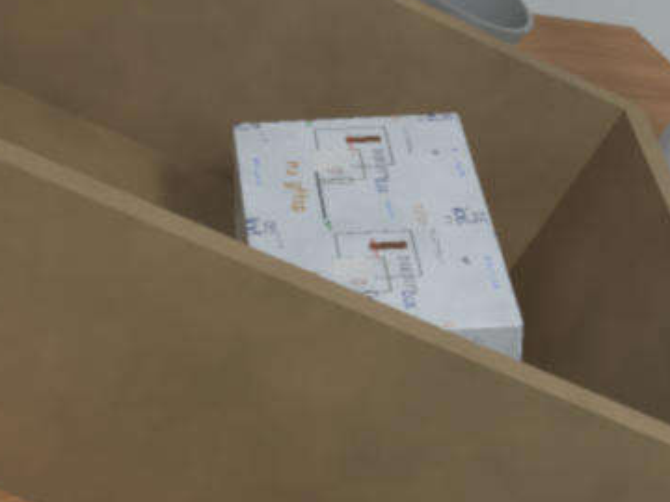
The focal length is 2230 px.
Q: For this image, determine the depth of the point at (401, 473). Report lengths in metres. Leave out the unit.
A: 0.783
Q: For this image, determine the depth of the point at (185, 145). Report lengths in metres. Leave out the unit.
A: 1.033
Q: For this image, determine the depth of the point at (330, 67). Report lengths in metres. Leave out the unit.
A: 1.019
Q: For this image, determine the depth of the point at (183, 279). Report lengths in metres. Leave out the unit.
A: 0.730
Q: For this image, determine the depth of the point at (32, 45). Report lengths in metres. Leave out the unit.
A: 0.997
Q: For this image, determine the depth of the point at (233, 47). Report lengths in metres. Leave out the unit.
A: 1.008
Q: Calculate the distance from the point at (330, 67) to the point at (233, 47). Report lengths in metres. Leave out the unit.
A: 0.046
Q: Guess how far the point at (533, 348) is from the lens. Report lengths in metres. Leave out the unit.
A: 1.036
